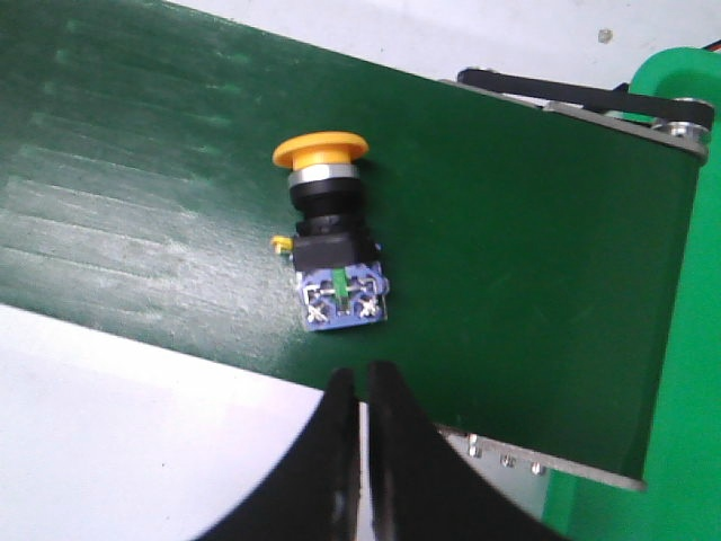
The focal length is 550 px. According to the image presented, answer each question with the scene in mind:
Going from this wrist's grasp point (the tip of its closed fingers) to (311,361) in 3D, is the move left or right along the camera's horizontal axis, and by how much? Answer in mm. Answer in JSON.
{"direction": "left", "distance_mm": 22}

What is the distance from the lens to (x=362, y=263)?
0.223m

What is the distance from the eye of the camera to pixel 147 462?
0.286 metres

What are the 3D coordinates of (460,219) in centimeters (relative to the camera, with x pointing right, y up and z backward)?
(4.5, 1.7, -24.4)

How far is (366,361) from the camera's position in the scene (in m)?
0.233

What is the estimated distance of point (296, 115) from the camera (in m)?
0.246

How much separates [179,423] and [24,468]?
7.8cm

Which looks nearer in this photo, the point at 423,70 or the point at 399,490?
the point at 399,490

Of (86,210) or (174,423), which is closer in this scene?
(86,210)

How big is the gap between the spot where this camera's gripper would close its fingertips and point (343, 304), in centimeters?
10.8

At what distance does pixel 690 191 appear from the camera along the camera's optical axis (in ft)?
0.829

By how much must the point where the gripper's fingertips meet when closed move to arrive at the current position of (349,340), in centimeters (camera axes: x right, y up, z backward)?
(-0.6, -0.3, -11.7)

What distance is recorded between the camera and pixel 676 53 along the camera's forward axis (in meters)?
0.305

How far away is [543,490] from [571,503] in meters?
0.029

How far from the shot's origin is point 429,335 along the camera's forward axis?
0.774 feet

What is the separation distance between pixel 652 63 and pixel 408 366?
0.714ft

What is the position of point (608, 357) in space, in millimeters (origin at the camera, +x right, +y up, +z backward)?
(108, -43, -239)

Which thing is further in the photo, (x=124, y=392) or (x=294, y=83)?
(x=124, y=392)

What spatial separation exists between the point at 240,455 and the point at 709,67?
327mm

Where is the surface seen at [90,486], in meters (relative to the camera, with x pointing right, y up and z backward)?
(-0.134, -0.115, -0.282)

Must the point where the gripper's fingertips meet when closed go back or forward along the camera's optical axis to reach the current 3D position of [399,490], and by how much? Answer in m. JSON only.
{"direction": "back", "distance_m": 0.046}

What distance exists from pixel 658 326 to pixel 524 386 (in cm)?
6.5

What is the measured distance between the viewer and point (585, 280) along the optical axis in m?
0.244

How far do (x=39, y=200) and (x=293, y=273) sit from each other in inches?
4.32

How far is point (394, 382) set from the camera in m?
0.102

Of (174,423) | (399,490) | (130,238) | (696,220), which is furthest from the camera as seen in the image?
(696,220)

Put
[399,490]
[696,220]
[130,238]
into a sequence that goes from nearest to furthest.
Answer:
[399,490] → [130,238] → [696,220]
